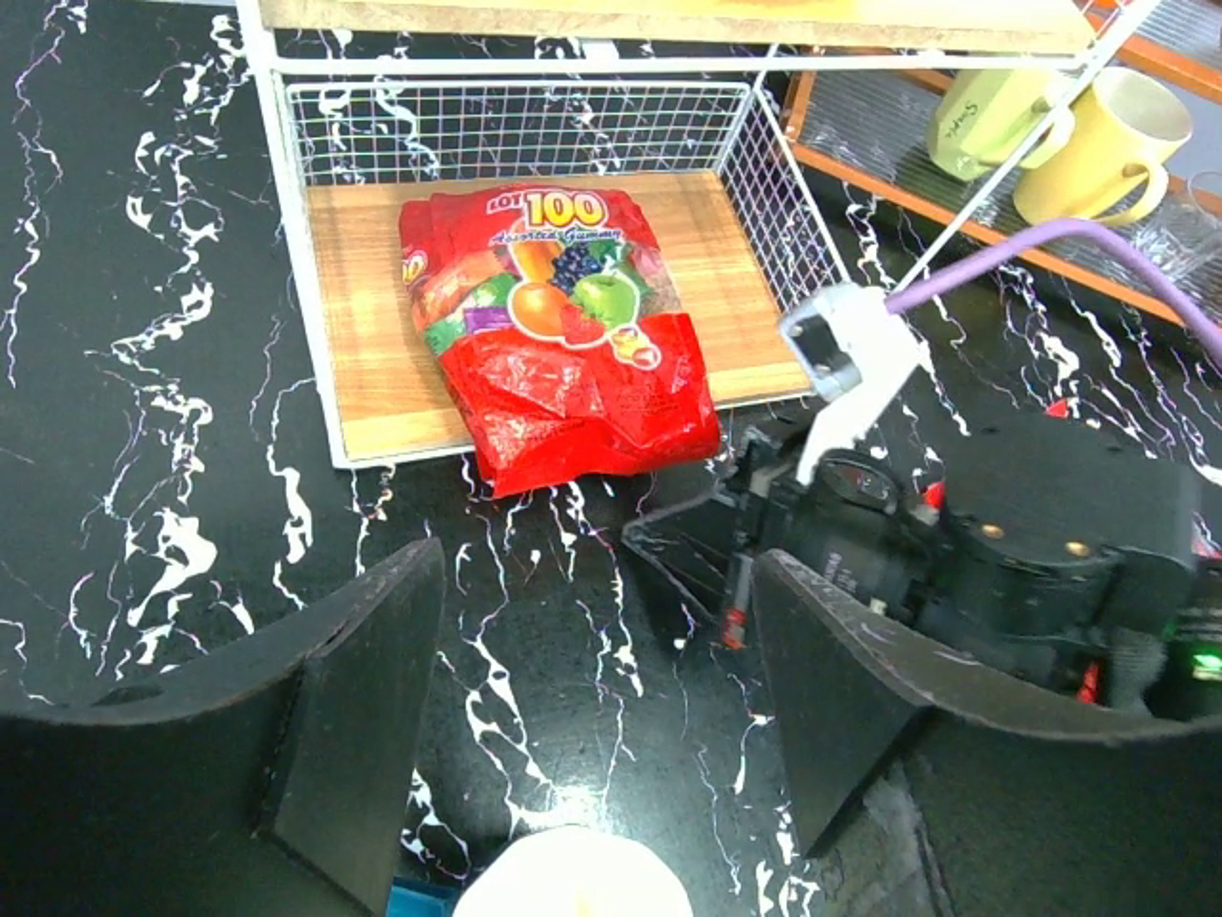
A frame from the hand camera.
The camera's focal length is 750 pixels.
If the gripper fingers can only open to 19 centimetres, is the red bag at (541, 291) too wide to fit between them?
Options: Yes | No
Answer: No
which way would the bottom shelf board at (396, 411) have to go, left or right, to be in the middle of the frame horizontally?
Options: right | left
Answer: right
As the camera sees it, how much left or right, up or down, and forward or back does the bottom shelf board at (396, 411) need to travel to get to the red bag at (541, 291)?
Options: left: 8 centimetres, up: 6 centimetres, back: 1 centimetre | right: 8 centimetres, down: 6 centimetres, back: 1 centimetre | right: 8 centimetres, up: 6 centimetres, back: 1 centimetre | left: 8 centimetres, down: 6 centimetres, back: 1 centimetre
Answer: right: 8 centimetres, up: 6 centimetres, back: 1 centimetre
